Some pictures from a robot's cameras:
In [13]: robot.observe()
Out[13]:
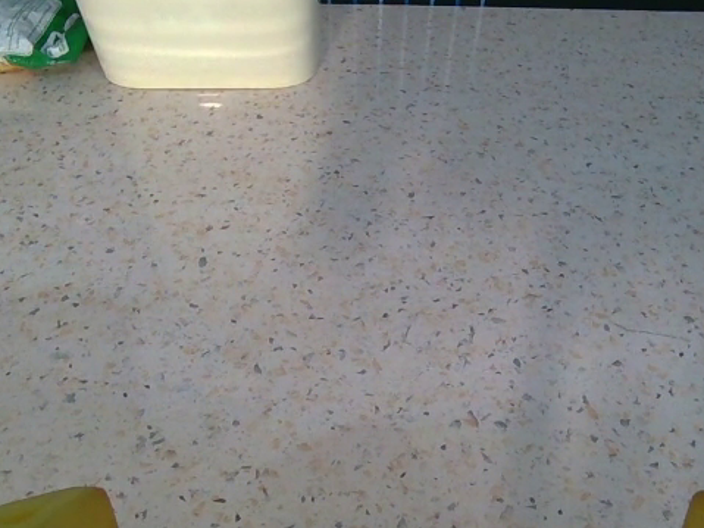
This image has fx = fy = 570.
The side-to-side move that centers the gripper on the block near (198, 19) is 0.100 meters to the left.
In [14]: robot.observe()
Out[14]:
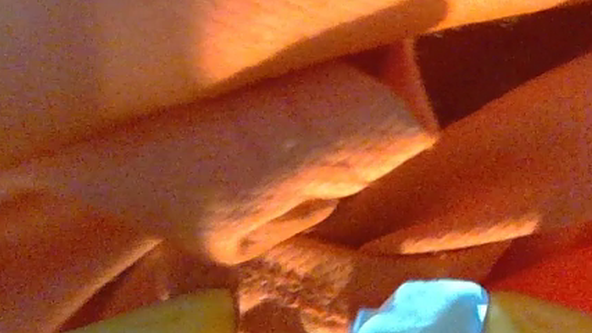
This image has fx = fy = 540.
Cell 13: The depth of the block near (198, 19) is 0.279 meters.
